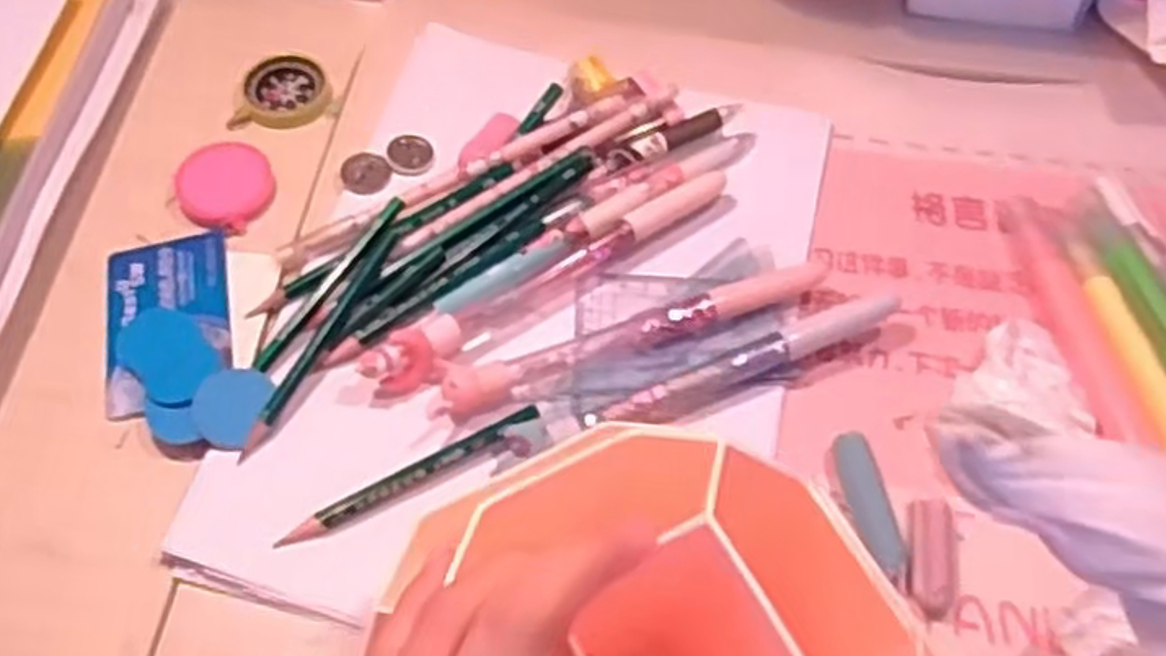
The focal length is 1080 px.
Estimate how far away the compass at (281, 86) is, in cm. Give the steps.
Edge pixels: (238, 93), (335, 93)
Real span parallel to the image plane ≈ 5.0 cm
Apparent span = 335 − 238 = 97 px
Depth = focal length × real span / apparent span = 1080 × 5.0 / 97 = 55.7 cm
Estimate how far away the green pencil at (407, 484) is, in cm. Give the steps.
Edge pixels: (274, 545), (541, 415)
Real span parallel to the image plane ≈ 11.5 cm
Apparent span = √((541 − 274)² + (545 − 415)²) = 297 px
Depth = focal length × real span / apparent span = 1080 × 11.5 / 297 = 41.8 cm
